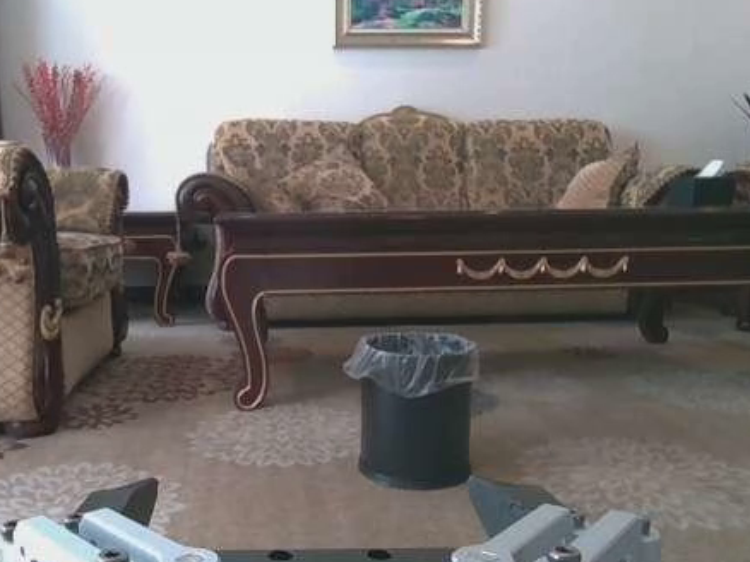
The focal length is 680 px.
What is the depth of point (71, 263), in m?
1.707
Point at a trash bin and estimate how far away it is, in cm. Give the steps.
Pixel: (416, 377)
Edge pixels: (362, 411), (470, 411)
Apparent span = 470 - 362 = 108 px
True span: about 20.1 cm
Distance from the camera = focal length * true span / apparent span = 680 * 20.1 / 108 = 126.6 cm
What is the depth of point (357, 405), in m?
1.800
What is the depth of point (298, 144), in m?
3.360
